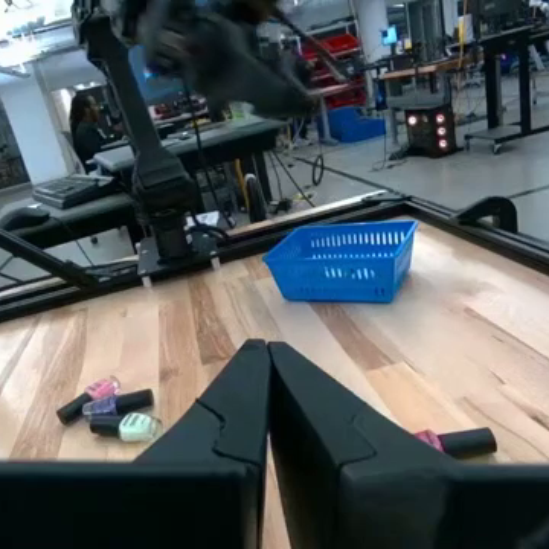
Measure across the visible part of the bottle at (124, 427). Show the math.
True span: about 6.1 cm
Opposite edges: (90, 427), (160, 427)
Span in the image = 160 - 90 = 70 px
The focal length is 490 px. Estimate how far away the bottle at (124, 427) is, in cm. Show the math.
Depth = focal length * true span / span in the image = 490 * 6.1 / 70 = 42.7 cm
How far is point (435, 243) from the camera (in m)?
0.633
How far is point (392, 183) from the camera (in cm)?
421.3
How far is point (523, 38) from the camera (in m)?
3.710
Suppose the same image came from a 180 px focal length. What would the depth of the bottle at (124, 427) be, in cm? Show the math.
Depth = focal length * true span / span in the image = 180 * 6.1 / 70 = 15.7 cm
